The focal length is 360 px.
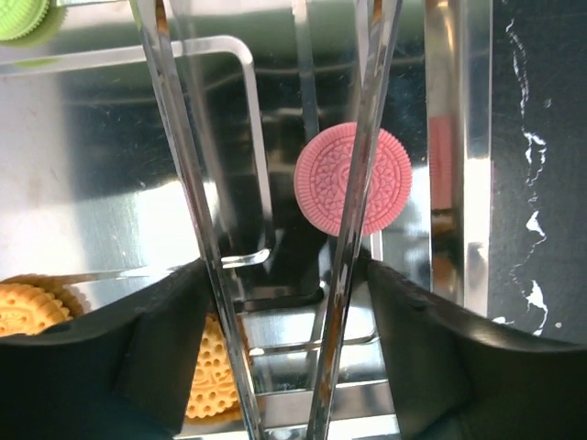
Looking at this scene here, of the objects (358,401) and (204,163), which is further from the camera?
(358,401)

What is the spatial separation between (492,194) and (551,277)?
0.05 meters

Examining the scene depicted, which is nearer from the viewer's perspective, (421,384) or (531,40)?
(421,384)

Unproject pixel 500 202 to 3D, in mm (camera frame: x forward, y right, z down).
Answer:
(149, 86, -9)

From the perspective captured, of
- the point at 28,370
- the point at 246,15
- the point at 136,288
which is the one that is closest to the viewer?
the point at 28,370

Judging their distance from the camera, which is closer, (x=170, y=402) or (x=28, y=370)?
(x=28, y=370)

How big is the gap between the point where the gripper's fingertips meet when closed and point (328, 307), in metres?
0.03

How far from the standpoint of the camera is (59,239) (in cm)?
14.9

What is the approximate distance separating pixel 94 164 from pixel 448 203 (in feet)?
0.47

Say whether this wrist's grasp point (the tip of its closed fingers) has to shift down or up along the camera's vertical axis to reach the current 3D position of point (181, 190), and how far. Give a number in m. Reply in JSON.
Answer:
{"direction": "up", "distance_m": 0.033}

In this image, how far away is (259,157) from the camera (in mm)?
143

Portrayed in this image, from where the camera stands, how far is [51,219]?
0.15 m

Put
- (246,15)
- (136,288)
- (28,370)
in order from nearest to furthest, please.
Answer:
(28,370), (246,15), (136,288)

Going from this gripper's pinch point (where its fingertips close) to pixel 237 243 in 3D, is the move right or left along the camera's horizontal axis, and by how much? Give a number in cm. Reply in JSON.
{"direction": "left", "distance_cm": 2.2}

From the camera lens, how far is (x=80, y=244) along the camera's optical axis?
150mm

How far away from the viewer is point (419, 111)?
139mm

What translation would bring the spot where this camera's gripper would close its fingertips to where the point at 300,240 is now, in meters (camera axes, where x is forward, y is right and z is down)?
(0.001, 0.004, -0.012)

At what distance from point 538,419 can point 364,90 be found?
11.7cm

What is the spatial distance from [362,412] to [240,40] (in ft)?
0.55

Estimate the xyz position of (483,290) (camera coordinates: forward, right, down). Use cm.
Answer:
(14.7, 7.8, 2.8)

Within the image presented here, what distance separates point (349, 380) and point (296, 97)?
128mm

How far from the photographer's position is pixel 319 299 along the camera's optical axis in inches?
6.18

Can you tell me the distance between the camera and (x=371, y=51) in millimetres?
134

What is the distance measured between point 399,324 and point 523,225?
3.47 inches

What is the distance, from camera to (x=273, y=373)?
0.541ft

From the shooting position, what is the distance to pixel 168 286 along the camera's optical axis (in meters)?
0.11

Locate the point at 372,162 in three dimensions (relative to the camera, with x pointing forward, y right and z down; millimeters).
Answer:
(137, 30, -23)
